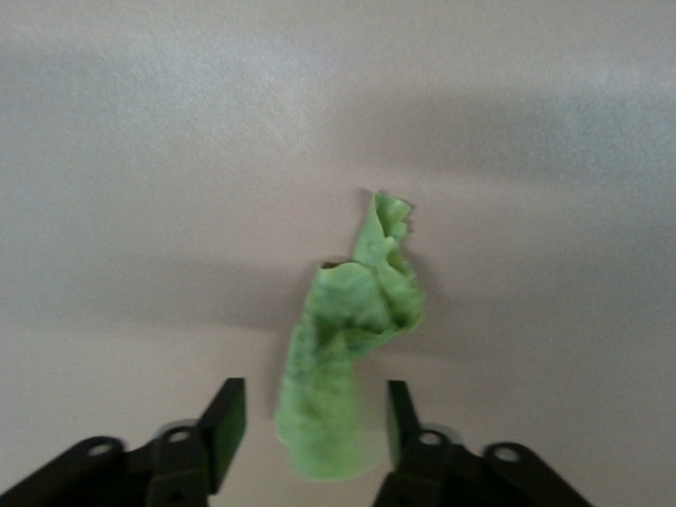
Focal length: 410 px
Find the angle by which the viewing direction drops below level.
70°
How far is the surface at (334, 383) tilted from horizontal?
20°
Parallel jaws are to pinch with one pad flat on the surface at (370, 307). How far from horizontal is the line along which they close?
87°
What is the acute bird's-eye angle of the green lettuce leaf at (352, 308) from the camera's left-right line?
77°
